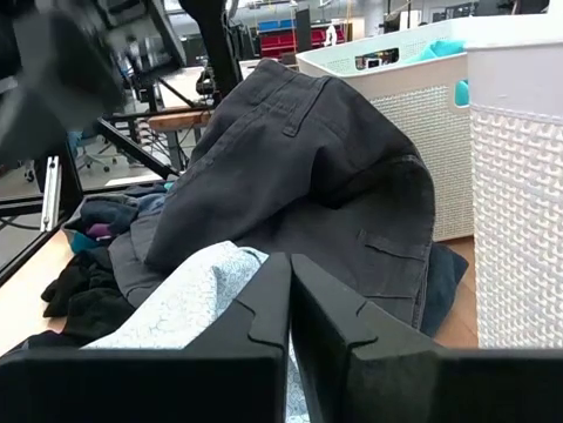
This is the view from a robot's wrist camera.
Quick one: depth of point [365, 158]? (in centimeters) Point [365, 158] sits about 35.8 centimeters away.
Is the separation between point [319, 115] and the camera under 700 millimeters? Yes.
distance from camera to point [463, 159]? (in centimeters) Point [463, 159] sits about 43.2 centimeters away.
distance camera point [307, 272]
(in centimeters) About 9.2 centimeters.
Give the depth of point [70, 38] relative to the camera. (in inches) Estimated at 6.8 inches.
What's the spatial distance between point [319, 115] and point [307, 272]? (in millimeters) It comes to 281 millimeters.
